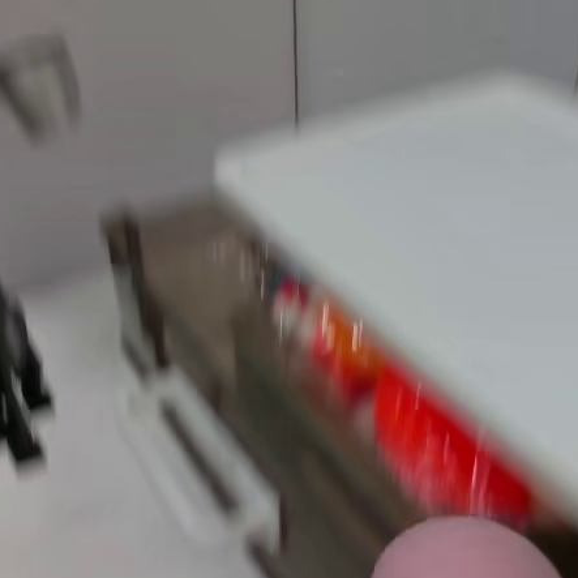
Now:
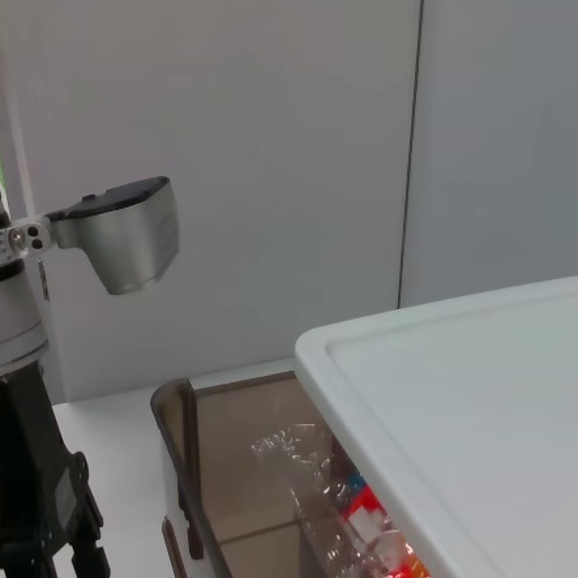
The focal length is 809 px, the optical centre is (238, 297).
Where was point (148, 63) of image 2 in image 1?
out of view
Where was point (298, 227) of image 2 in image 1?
[198, 111]
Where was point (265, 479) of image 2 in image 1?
[201, 294]
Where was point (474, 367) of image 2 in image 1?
[362, 180]
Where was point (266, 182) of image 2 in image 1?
[165, 67]
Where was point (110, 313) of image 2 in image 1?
[30, 205]
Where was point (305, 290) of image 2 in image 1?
[211, 171]
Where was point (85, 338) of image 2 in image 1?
[8, 231]
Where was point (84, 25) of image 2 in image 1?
out of view
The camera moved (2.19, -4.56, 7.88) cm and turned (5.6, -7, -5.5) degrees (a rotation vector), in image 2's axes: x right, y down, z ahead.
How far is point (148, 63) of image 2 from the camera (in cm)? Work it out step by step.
Same point in image 1: out of view, so can't triangulate
Depth ≈ 75.4 cm
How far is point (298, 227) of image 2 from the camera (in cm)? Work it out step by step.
Same point in image 1: (198, 111)
Lens distortion: small
Without the rotation = (198, 111) rotated by (-5.6, 7, 5.5) degrees = (311, 194)
Parallax in y = 194 - 227 = -33 px
Pixels from centre = 194 - 297 = -103 px
Depth = (focal length × move down - pixels from centre × move ahead) / parallax = (809 × (-4.56) - (-103) × 7.88) / (-33) = (-3689.04 - (-811.64)) / (-33) = -2877.4 / (-33) = 87.2 cm
